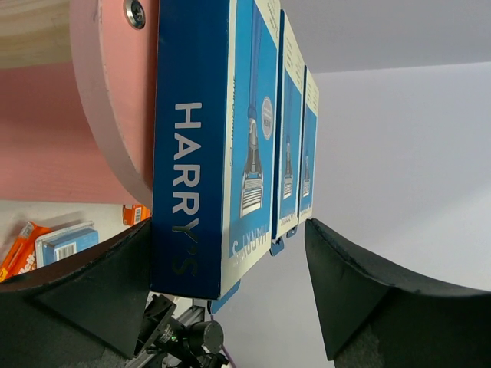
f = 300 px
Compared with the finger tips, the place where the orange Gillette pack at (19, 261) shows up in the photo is lower.
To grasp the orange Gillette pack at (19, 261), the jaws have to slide left.
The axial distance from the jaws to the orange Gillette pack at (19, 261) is 0.098 m.
